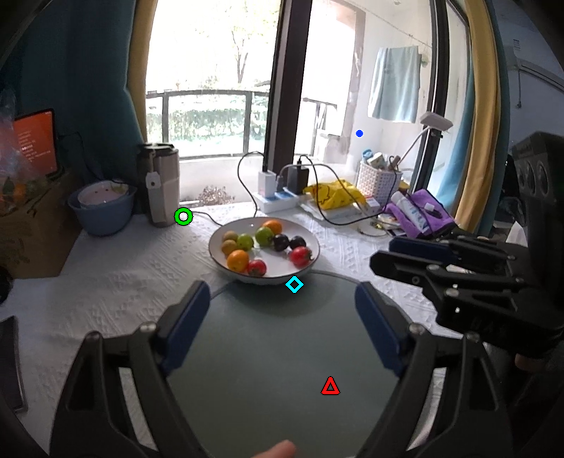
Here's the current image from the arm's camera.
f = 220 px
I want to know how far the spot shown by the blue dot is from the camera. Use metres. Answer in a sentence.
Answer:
It's about 2.083 m away.
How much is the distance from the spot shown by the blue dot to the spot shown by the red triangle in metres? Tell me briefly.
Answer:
About 2.392 m apart.
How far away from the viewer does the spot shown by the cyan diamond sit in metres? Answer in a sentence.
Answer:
I'd estimate 0.306 m.
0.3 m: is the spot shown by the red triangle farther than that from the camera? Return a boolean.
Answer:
false
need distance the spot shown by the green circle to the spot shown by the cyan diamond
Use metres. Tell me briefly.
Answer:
Roughly 0.293 m.
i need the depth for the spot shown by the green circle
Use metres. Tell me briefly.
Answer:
Maybe 0.445 m.
